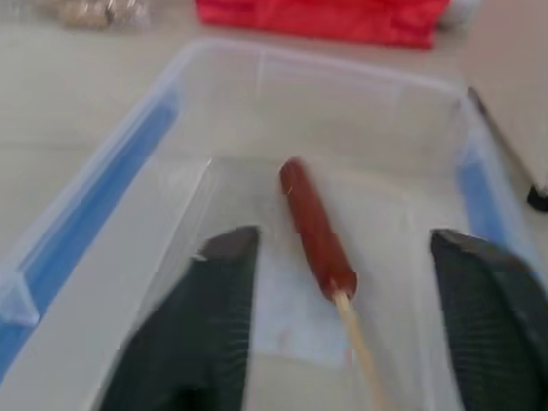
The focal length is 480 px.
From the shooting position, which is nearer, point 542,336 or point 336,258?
point 542,336

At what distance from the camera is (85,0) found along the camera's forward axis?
40.3cm

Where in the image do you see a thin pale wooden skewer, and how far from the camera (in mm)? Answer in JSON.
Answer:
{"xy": [374, 388], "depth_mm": 162}

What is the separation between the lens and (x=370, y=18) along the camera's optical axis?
0.439 metres

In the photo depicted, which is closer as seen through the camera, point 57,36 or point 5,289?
point 5,289

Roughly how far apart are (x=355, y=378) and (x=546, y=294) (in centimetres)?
11.6

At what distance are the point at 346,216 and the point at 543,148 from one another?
12.0cm

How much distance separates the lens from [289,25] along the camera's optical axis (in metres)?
0.442

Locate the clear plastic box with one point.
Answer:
(326, 165)

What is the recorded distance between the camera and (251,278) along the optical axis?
0.087 meters

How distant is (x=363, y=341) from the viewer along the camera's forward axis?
0.594ft

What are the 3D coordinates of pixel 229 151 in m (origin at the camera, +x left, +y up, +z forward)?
(0.025, 0.030, 0.271)

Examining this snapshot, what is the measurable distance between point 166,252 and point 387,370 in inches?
4.20

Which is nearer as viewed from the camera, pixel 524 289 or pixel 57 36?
pixel 524 289

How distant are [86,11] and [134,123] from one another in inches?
10.45

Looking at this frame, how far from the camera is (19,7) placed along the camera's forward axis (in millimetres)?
408

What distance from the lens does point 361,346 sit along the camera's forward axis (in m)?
0.176

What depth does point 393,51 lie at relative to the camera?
1.474 feet

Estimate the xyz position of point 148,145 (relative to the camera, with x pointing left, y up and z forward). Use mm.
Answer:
(48, 23, 188)
